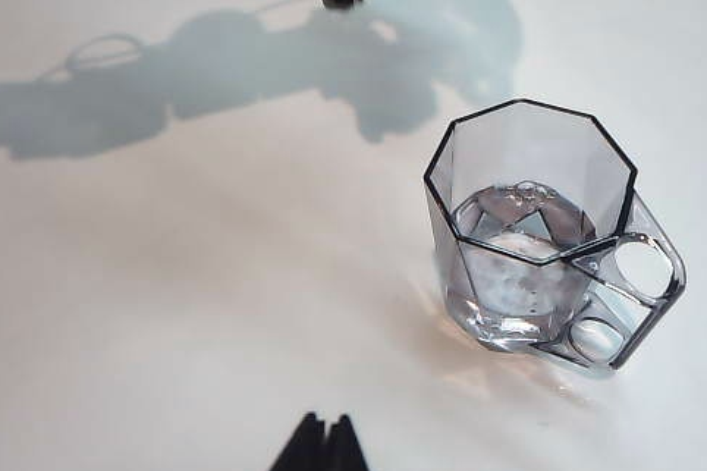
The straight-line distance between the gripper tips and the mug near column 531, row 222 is 10 inches.
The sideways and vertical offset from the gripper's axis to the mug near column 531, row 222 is 3 inches right and 4 inches down.
